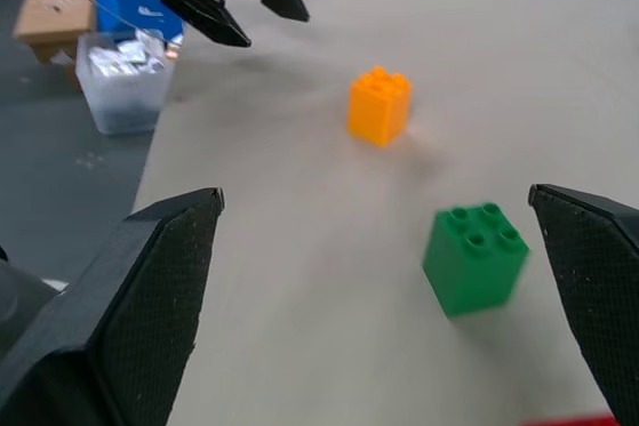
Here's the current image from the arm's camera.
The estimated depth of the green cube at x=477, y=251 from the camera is 18.8 cm.
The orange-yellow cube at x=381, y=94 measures 4.2 cm across.
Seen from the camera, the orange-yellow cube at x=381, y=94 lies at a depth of 29.7 cm.
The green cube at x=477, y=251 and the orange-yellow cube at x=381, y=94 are 14.1 cm apart.
